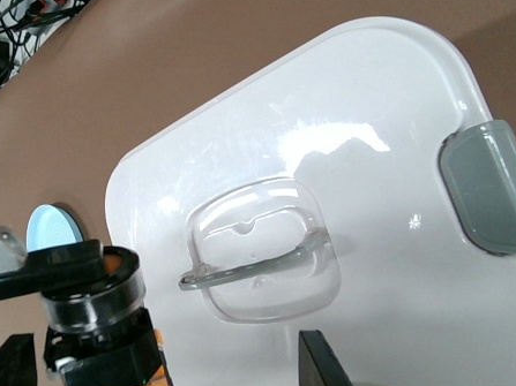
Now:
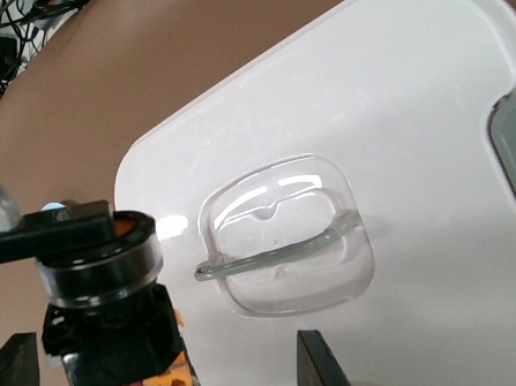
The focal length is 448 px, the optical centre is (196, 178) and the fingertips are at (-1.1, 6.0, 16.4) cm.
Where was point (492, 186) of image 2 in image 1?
[441, 213]
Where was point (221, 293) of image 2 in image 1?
[204, 300]
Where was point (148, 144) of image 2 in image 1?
[137, 157]
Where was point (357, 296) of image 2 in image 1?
[326, 306]
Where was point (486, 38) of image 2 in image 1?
[437, 82]
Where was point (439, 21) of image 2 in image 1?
[397, 63]
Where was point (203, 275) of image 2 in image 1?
[187, 285]
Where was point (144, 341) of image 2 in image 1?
[129, 358]
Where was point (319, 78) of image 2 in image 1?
[293, 108]
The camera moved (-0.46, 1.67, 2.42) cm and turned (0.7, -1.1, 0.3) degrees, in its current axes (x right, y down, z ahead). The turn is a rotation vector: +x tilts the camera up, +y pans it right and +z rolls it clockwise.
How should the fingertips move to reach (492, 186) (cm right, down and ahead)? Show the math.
In image 1: (441, 213)
Lens distortion: small
Corrected for the turn = (441, 213) rotated by (-0.7, 1.1, -0.3) degrees = (453, 218)
Shift in x = 453 - 492 = -39 px
Pixels from centre = 453 - 196 = 257 px
Depth = (focal length × move right - pixels from centre × move ahead) / shift = (448 × (-0.46) - 257 × 2.42) / (-39) = (-206.08 - 621.94) / (-39) = -828.02 / (-39) = 21.2 cm
Right of the camera ≈ 14.2 cm
Down from the camera ≈ 0.4 cm
Offset = (right, down, depth) - fingertips = (14.2, 0.4, 21.2) - (-1.1, 6.0, 16.4) = (15.3, -5.6, 4.8) cm
Would closing now pinch that exact spot? no
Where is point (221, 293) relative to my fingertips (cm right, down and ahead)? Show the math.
In image 1: (204, 300)
Lens distortion: small
Corrected for the turn = (204, 300) rotated by (-0.7, 1.1, -0.3) degrees = (213, 306)
Shift in y = 306 - 293 = 13 px
Pixels from centre = 306 - 178 = 128 px
Depth = (focal length × move down - pixels from centre × move ahead) / shift = (448 × 1.67 - 128 × 2.42) / 13 = (748.16 - 309.76) / 13 = 438.4 / 13 = 33.7 cm
Right of the camera = (x - centre x) × depth / focal length = (221 - 196) × 33.7 / 448 = 1.9 cm
Down from the camera = (y - centre y) × depth / focal length = (293 - 178) × 33.7 / 448 = 8.7 cm
Offset = (right, down, depth) - fingertips = (1.9, 8.7, 33.7) - (-1.1, 6.0, 16.4) = (3.0, 2.7, 17.3) cm
Would closing now pinch that exact spot? no
